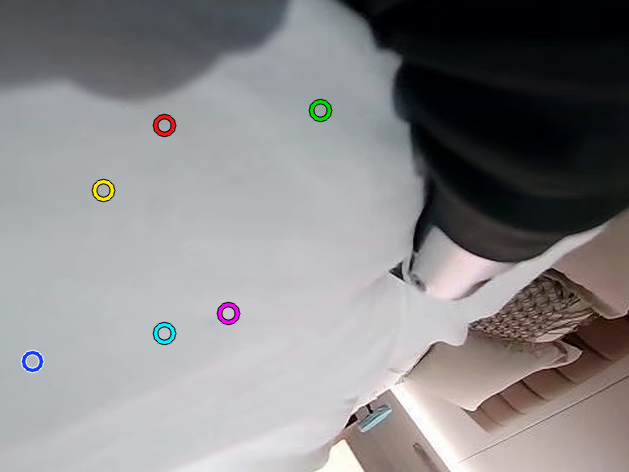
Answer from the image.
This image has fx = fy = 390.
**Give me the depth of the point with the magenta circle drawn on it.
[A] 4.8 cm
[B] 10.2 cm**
[B] 10.2 cm

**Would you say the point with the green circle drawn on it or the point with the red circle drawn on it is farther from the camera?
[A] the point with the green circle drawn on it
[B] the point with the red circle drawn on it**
[A] the point with the green circle drawn on it

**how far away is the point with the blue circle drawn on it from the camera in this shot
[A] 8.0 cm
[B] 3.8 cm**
[A] 8.0 cm

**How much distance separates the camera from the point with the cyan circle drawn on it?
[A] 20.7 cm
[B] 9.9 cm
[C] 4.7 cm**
[B] 9.9 cm

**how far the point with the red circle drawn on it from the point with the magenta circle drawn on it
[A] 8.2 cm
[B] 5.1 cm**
[B] 5.1 cm

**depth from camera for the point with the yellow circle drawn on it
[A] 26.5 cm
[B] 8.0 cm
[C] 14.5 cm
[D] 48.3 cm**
[B] 8.0 cm

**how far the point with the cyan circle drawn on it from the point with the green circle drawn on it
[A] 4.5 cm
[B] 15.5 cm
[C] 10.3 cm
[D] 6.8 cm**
[D] 6.8 cm

